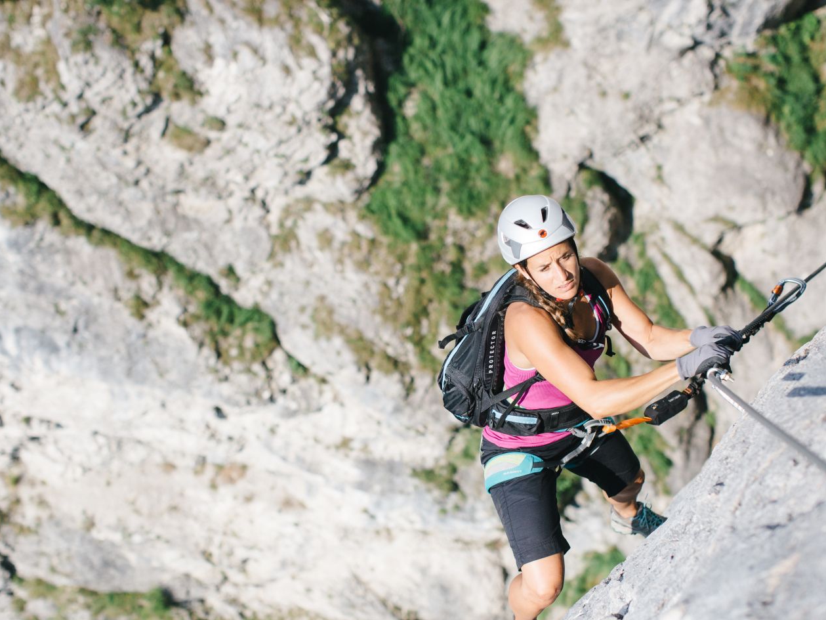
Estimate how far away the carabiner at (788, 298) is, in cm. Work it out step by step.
Endpoints: (770, 307), (800, 278)
True size ≈ 27.0 cm
Size in the image = √((800 − 770)² + (307 − 278)²) = 42 px
Focal length ≈ 670 px
Distance from the camera = focal length × true size / size in the image = 670 × 27.0 / 42 = 430.7 cm
